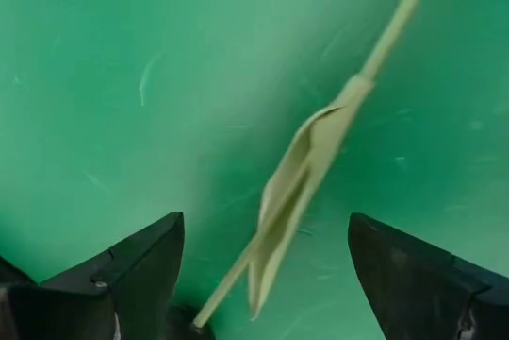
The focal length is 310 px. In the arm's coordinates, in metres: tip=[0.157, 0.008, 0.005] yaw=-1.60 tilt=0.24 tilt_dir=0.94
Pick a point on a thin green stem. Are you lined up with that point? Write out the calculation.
Thin green stem: pixel (302, 179)
Spot straight below the gripper: (262, 210)
Error right in the image ≈ 0.016 m
Error up in the image ≈ 0.014 m
Image right, in the arm's axes = (cos(yaw), sin(yaw)) = (cos(-1.60), sin(-1.60)) = (-0.029, -1.000)
Image up, in the arm's axes = (-sin(yaw), cos(yaw)) = (1.000, -0.029)
Move = error right × image right + error up × image up = 0.016 × (-0.029, -1.000) + 0.014 × (1.000, -0.029) = (0.014, -0.016) m
Goal = tip + move = (0.157, 0.008) + (0.014, -0.016) = (0.171, -0.008) m
Distance to move = √(0.014² + (-0.016)²) = 0.021 m
Lined up (within 0.02 m)? 0.021 ≥ 0.02, so no
